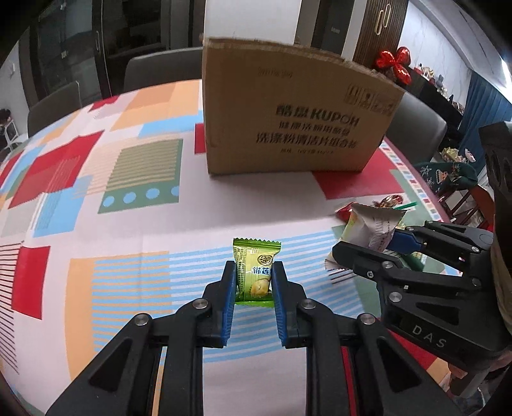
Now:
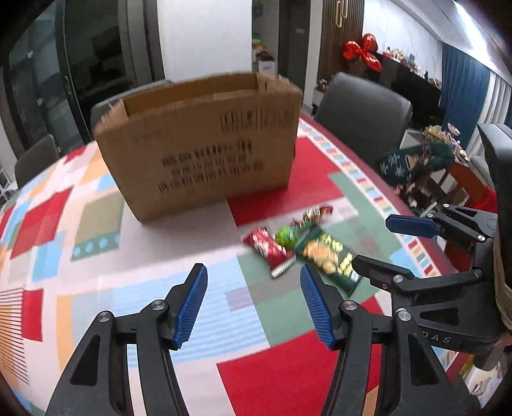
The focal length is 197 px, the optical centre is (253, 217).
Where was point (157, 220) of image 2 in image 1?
[235, 177]
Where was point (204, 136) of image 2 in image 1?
[328, 98]
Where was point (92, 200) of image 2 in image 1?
[133, 146]
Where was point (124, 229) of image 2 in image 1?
[184, 182]
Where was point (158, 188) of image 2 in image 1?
[256, 138]
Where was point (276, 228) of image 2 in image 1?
hidden
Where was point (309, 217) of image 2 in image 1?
[389, 202]
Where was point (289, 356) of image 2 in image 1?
hidden
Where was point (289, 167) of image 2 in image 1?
[372, 153]
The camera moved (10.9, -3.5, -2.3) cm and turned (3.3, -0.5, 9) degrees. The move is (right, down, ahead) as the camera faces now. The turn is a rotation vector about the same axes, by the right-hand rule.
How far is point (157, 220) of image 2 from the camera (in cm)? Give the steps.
Same point in image 1: (235, 177)
Lens distortion: too large to triangulate
Depth ≈ 25.9 cm
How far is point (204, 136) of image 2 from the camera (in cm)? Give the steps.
Same point in image 1: (328, 98)
Lens distortion: too large to triangulate
Depth ≈ 19.0 cm
